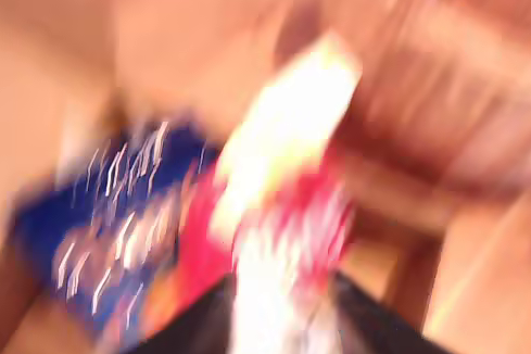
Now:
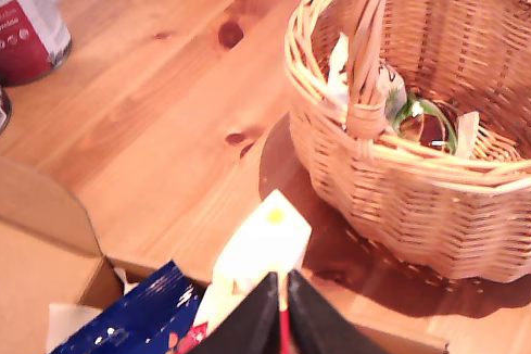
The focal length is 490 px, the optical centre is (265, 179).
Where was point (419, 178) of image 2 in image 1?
[461, 61]
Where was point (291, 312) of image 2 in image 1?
on the gripper
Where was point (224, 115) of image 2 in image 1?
out of view
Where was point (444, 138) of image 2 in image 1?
hidden
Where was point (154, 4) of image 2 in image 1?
out of view
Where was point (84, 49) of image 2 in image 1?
out of view
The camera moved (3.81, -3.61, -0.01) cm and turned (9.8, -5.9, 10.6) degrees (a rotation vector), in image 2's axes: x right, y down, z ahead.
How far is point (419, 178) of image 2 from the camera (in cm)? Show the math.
Match in image 1: (461, 61)
Lens distortion: small
Corrected for the turn = (461, 61) rotated by (-9.8, 5.9, -10.6) degrees = (496, 104)
Shift in x = 496 - 419 = 77 px
Pixels from centre = 496 - 265 = 231 px
Depth = (focal length * move right - pixels from centre * move ahead) / shift = (490 * 3.81 - 231 * (-0.01)) / 77 = (1866.9 - (-2.31)) / 77 = 1869.21 / 77 = 24.3 cm
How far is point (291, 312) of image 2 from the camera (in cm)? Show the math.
Match in image 1: it moves with the camera, so can't triangulate
Depth by eye: about 11.0 cm
